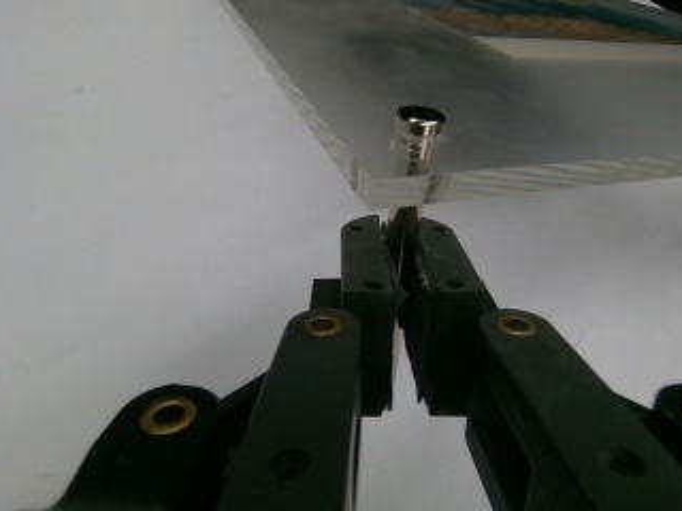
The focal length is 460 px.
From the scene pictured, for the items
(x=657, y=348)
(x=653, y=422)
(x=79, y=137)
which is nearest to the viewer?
(x=653, y=422)

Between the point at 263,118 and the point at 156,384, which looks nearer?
the point at 156,384

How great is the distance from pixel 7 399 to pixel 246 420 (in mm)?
107

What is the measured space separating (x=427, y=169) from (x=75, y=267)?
5.29 inches

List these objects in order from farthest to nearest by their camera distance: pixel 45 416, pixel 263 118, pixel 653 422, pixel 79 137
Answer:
pixel 263 118 > pixel 79 137 > pixel 45 416 > pixel 653 422

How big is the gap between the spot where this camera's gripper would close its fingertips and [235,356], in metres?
0.074

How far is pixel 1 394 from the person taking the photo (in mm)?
137

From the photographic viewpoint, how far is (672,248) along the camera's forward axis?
0.218 m

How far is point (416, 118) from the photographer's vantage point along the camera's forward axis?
0.090 m

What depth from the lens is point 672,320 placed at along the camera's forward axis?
190 mm

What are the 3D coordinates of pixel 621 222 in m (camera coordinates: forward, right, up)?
(0.224, 0.140, 0.017)

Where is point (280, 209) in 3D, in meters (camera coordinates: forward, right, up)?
(0.195, -0.025, 0.019)

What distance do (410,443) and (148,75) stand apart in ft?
0.691

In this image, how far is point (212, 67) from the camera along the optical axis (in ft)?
0.811

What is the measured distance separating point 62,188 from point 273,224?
0.271ft

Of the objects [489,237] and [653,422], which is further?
[489,237]

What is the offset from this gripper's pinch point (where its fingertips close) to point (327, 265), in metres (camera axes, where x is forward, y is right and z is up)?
(0.074, -0.015, -0.008)

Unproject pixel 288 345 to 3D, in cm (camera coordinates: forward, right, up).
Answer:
(6.9, -0.8, -1.3)

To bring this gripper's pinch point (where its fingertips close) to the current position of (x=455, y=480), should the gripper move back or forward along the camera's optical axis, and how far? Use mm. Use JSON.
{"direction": "forward", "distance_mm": 31}

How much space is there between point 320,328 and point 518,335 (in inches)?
1.22

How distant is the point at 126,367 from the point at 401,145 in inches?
4.39

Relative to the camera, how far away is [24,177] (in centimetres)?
18.5

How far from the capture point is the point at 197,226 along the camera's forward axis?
0.603 ft

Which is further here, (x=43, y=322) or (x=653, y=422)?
(x=43, y=322)

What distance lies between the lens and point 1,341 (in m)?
0.146

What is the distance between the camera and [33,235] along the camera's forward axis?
17.0 centimetres

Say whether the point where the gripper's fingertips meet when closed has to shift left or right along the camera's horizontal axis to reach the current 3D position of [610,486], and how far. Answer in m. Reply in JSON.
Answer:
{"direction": "right", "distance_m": 0.017}
